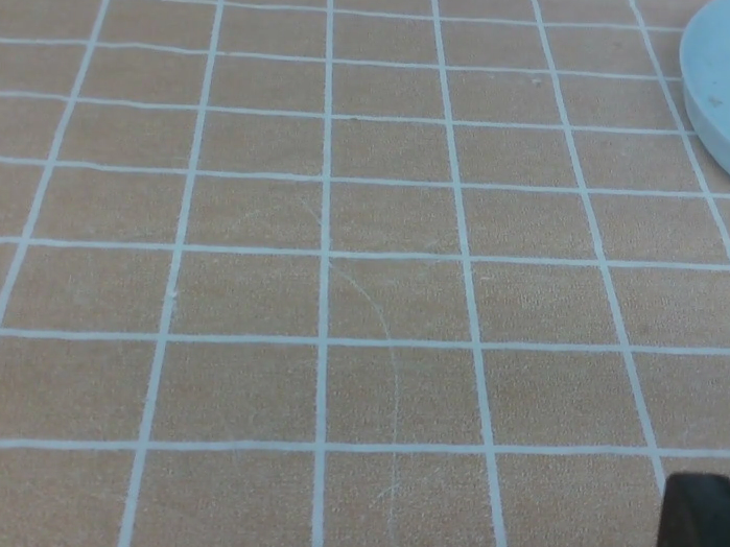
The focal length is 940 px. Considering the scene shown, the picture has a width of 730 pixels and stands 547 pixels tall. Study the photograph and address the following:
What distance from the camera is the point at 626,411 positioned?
0.27 meters

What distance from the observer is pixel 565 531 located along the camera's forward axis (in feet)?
0.77

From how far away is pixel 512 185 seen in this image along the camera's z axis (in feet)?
1.11

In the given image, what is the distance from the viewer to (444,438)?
0.25 meters

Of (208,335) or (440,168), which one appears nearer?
(208,335)

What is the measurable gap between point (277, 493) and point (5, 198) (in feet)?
0.48

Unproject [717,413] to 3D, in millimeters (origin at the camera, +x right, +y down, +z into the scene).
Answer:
(101, 40, 267)

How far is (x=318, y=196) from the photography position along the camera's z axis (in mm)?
327

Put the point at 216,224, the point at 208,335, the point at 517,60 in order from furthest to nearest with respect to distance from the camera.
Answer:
1. the point at 517,60
2. the point at 216,224
3. the point at 208,335

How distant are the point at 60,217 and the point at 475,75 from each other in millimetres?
178

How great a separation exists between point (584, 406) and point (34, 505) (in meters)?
0.15

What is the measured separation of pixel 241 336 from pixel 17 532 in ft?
0.27

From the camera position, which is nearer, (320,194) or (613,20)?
(320,194)

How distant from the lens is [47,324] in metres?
0.27

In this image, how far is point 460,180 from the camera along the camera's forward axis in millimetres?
340

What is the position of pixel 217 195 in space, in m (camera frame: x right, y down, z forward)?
(-0.050, -0.026, 0.323)

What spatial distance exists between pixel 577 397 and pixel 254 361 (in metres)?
0.09

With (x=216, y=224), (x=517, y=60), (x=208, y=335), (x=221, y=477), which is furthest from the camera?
(x=517, y=60)

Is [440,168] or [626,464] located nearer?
[626,464]

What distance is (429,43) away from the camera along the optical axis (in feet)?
1.34

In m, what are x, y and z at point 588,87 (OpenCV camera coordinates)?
(0.093, -0.077, 0.391)

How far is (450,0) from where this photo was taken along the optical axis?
44.0 cm

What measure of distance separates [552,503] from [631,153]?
0.547 ft
